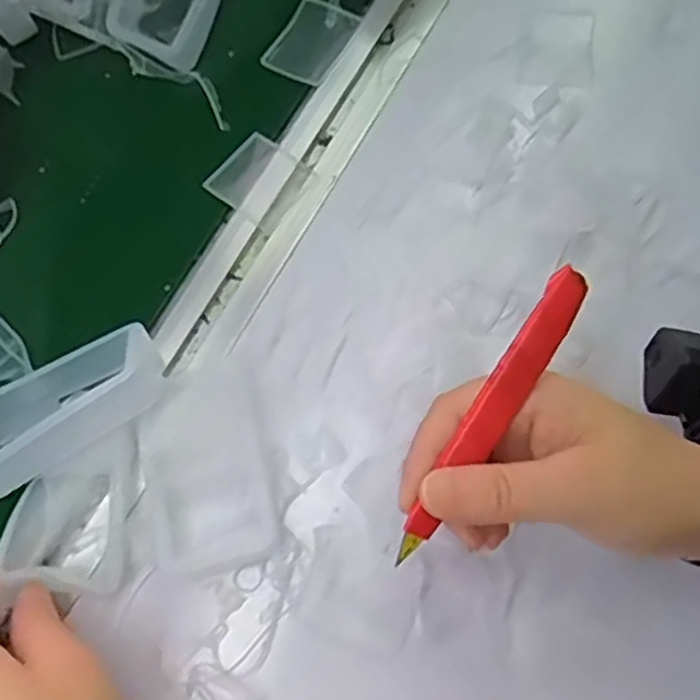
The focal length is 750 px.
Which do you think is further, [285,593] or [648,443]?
[285,593]

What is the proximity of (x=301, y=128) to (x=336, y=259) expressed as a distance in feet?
0.301

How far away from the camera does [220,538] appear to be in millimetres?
343

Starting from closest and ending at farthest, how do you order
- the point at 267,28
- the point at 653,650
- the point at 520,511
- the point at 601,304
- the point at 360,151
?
the point at 520,511, the point at 653,650, the point at 601,304, the point at 360,151, the point at 267,28

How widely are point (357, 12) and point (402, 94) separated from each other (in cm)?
6.4

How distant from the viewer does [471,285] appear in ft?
1.240

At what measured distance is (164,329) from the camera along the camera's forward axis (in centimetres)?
39.0

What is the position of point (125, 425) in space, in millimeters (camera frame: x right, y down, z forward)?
(-103, 35, 345)

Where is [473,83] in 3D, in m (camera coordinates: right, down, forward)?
(0.071, -0.154, 0.434)

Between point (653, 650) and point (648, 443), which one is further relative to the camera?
point (653, 650)

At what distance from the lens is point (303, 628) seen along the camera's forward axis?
33.1 centimetres

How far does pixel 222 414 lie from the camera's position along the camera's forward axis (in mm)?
359

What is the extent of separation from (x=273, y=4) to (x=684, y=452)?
36.4cm

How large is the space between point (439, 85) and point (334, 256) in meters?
0.128

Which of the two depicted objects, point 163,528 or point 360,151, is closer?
point 163,528

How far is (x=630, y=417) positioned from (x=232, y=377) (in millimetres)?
188

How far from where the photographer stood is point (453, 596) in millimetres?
326

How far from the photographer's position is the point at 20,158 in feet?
1.563

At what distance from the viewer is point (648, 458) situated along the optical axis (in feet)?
0.836

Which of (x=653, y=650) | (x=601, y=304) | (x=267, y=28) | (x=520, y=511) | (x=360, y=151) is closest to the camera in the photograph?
(x=520, y=511)

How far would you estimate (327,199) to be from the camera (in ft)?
1.346

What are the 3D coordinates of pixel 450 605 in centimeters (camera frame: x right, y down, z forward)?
(4.4, 11.3, 32.5)

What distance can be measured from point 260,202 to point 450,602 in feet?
0.753
